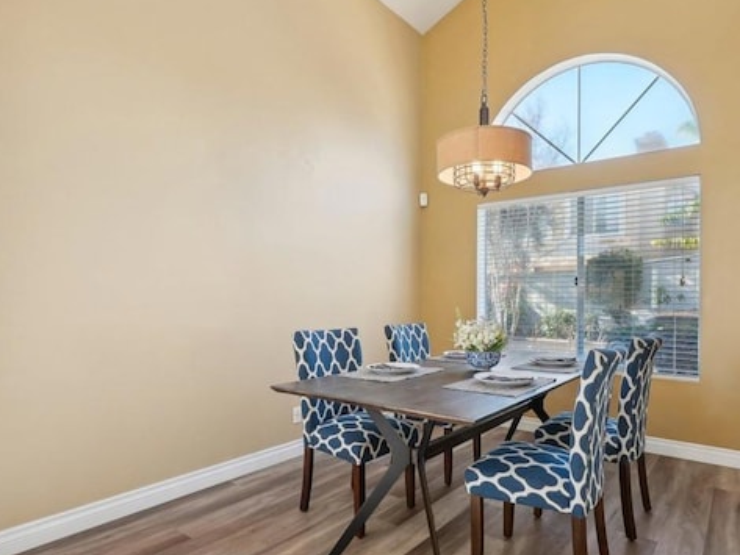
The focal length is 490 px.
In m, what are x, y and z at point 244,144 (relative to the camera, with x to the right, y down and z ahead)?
(-0.84, -0.90, 3.47)

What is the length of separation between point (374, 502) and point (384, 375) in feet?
2.02

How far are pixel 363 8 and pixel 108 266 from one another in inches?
123

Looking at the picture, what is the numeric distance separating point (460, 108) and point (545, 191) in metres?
1.25

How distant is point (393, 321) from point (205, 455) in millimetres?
2051

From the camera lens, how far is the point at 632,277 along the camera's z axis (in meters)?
3.66

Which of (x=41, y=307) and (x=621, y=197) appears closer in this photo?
(x=41, y=307)

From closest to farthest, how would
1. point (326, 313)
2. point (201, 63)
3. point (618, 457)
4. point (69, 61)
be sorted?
1. point (618, 457)
2. point (69, 61)
3. point (201, 63)
4. point (326, 313)

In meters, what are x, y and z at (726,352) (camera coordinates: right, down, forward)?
(2.50, 0.52, 3.18)

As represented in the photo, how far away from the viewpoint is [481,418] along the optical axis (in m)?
1.74

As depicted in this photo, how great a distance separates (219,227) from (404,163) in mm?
2171

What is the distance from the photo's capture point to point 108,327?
278 cm

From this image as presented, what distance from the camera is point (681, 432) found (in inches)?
132

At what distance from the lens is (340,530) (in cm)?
248

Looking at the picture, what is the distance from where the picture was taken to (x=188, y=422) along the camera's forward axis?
3107 millimetres

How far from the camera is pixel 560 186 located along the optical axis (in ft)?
13.2

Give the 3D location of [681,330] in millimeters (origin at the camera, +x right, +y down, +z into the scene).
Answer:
(2318, 394, 3420)

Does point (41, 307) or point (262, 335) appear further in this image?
point (262, 335)

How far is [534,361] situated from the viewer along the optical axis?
9.51ft

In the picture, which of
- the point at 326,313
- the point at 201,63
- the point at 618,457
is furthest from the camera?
the point at 326,313

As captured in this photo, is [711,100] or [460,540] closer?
[460,540]

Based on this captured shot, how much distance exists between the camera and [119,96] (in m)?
2.88

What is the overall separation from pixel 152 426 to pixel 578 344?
319 cm
